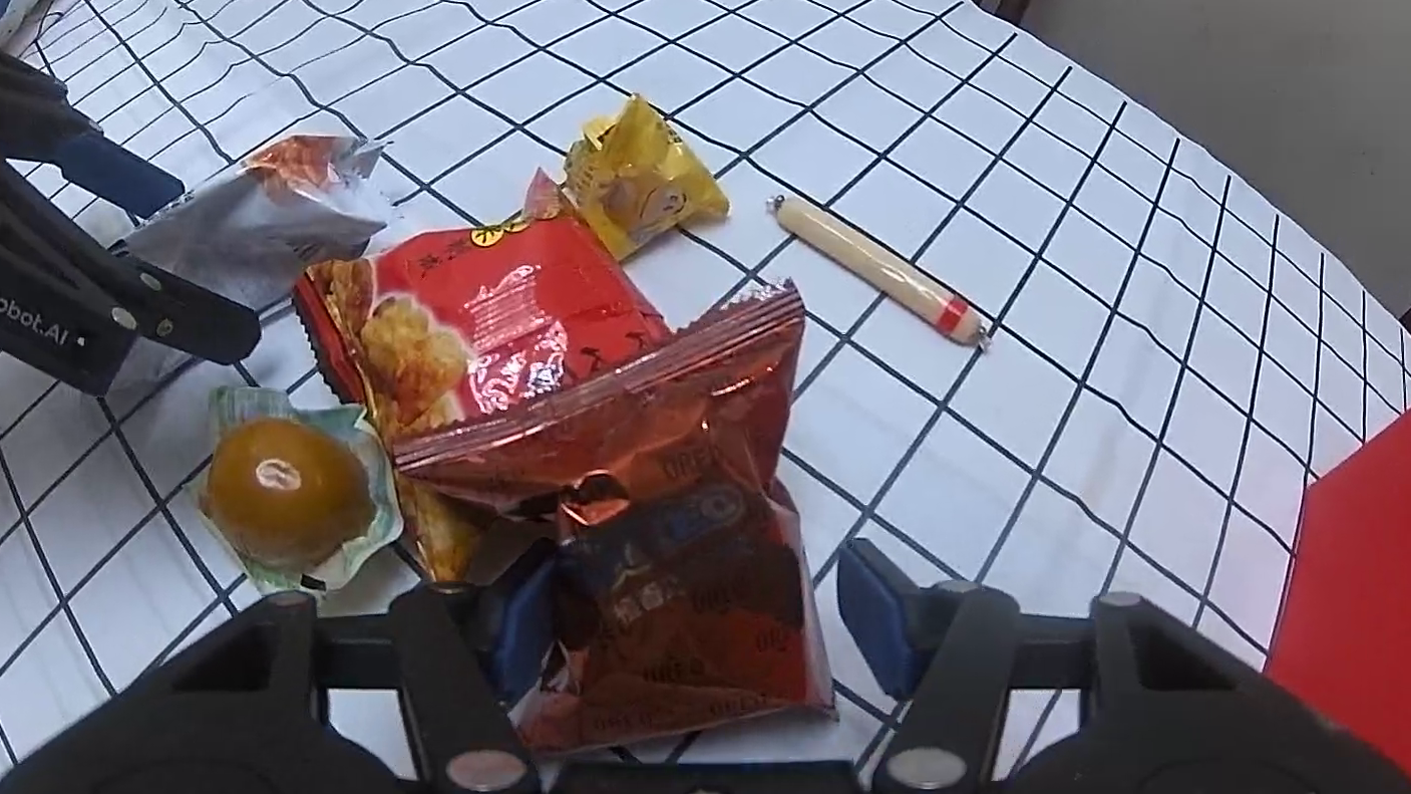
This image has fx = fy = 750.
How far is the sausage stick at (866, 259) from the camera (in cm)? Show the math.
True span: about 9.3 cm
Endpoints: (774, 198), (990, 342)
Apparent span = sqrt((990 - 774)^2 + (342 - 198)^2) = 260 px
Distance = focal length * true span / apparent span = 750 * 9.3 / 260 = 26.8 cm
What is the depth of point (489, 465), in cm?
12.4
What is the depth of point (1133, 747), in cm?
5.5
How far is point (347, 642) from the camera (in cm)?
8.0
